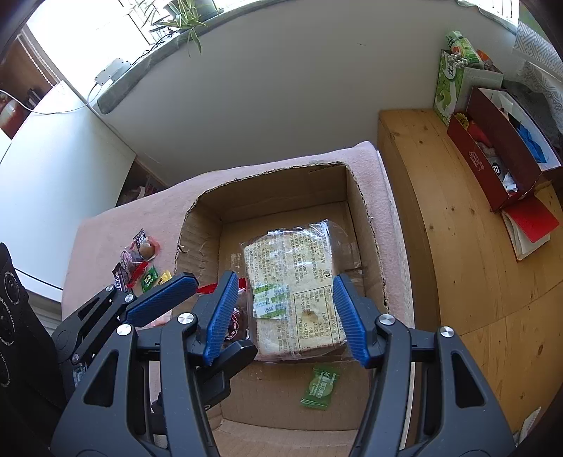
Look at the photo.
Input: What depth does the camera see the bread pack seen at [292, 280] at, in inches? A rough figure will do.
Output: Maybe 6 inches.
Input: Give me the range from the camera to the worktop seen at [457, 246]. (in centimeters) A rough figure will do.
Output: About 37 centimeters from the camera.
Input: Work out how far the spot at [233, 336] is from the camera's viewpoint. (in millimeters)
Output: Its depth is about 175 millimeters.
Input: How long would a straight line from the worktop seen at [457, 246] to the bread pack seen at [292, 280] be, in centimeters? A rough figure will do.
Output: Straight line: 44 centimeters.
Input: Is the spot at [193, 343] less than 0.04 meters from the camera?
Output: nope
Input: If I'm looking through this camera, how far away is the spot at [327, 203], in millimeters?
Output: It's about 231 millimeters away.
